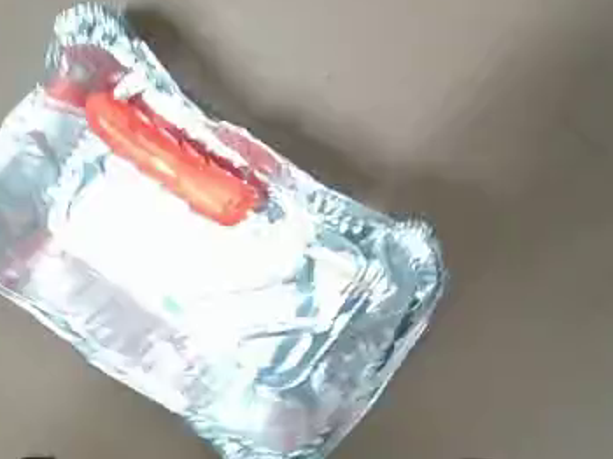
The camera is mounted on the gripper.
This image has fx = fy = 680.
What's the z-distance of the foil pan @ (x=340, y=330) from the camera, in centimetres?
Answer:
approximately 35.0 cm
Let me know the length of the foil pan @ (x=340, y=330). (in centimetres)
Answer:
approximately 23.4 cm
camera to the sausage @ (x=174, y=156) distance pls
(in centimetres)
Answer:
approximately 33.7 cm
